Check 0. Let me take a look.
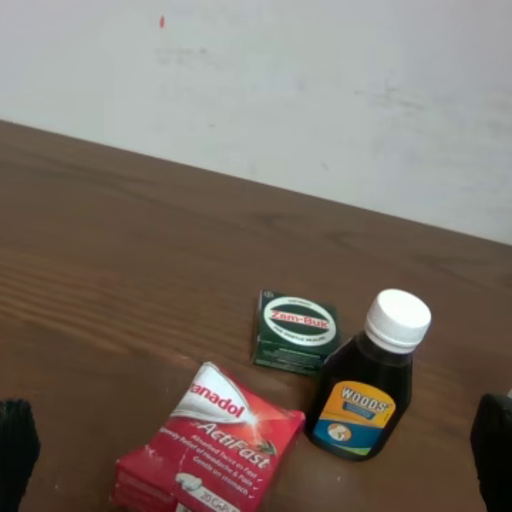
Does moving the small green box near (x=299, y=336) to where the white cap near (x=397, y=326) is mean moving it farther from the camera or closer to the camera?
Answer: closer
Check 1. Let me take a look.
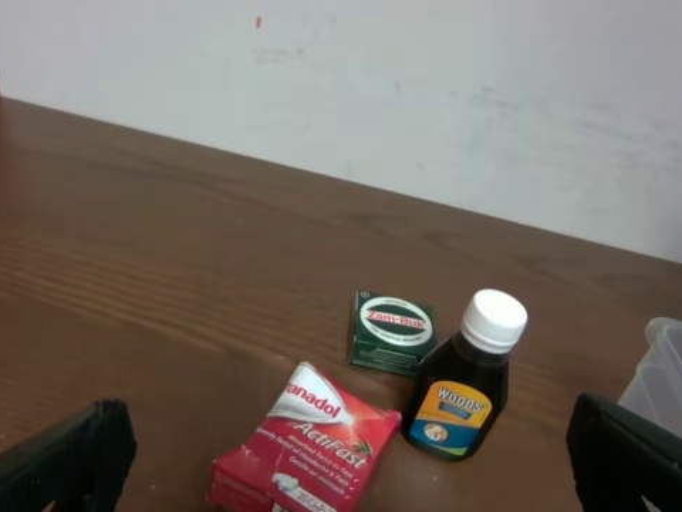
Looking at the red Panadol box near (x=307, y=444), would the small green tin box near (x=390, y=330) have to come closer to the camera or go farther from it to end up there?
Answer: closer
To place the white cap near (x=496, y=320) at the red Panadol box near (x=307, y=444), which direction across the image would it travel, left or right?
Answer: left
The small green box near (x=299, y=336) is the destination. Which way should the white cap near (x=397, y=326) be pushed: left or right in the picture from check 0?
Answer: left
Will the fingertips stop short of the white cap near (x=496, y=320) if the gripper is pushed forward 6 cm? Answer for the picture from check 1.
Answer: Yes.
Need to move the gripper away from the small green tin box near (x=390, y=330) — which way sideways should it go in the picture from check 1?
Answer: left
